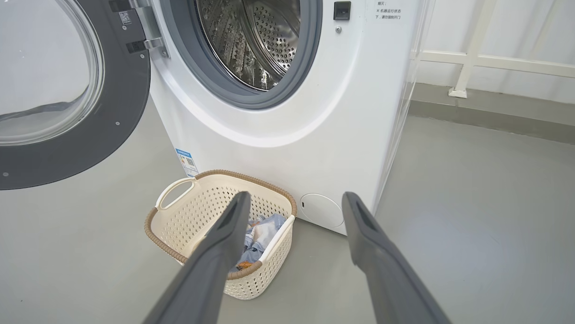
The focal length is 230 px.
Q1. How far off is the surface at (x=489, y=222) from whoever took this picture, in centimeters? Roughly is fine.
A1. 54 centimeters.

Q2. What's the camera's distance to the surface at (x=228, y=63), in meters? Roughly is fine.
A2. 0.55 meters.

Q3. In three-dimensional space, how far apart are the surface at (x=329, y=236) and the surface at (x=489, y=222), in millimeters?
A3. 381 millimeters.

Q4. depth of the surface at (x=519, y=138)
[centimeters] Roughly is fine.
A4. 82 centimeters.

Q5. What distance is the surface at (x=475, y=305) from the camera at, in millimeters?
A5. 404 millimeters.

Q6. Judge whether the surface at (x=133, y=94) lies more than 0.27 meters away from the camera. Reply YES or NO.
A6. YES.

